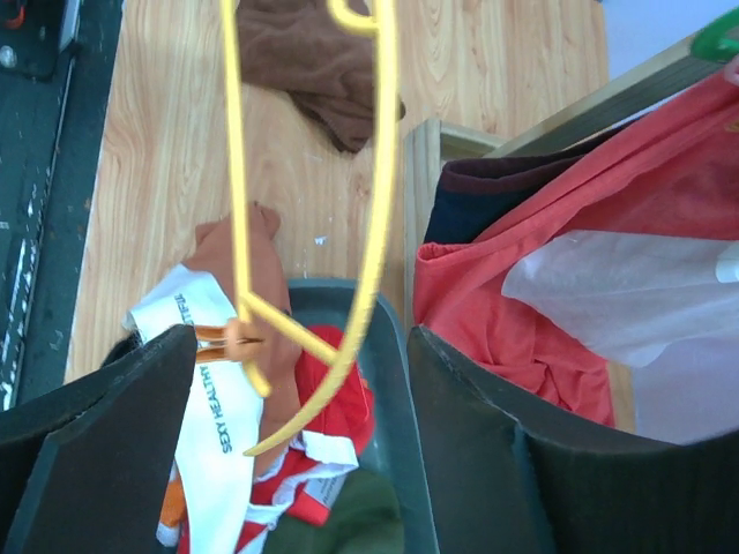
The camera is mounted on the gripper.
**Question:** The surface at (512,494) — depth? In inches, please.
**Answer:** approx. 2.9 in

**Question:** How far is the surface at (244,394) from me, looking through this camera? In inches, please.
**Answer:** approx. 14.2 in

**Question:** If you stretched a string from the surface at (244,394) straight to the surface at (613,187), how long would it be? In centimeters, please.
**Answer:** approx. 28.3 cm

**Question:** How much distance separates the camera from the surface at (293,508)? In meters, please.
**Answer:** approx. 0.409 m

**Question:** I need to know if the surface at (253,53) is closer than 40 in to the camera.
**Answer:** yep

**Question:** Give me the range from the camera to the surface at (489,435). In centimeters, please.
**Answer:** approx. 8.2 cm

